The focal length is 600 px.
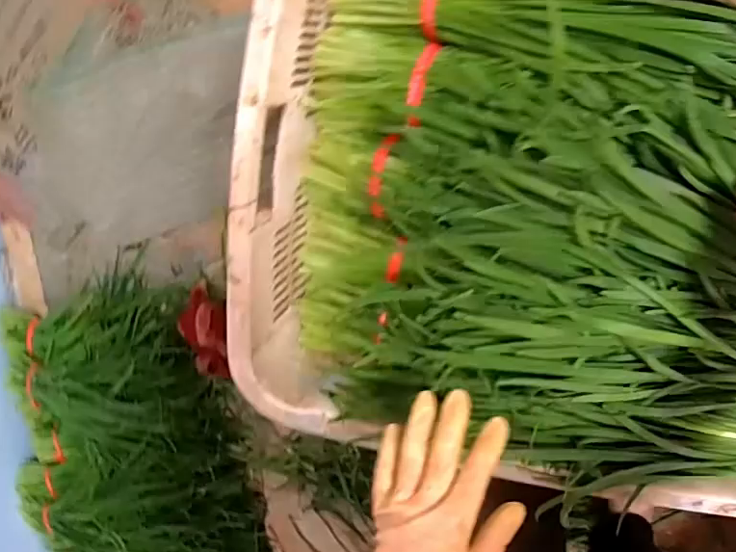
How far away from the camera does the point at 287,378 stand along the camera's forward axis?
57.3cm

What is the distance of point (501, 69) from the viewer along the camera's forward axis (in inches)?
17.58

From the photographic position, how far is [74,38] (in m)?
0.763

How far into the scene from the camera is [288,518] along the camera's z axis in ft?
3.442

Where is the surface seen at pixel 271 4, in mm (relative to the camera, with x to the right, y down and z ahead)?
(-84, -210, 428)

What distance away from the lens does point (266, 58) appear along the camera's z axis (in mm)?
443

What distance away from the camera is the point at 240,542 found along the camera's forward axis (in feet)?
3.348

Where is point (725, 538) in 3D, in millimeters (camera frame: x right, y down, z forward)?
(620, 466, 844)

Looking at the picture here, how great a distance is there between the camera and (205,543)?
1000 mm

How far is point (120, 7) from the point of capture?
75.7 centimetres

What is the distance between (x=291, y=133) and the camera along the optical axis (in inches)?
20.82
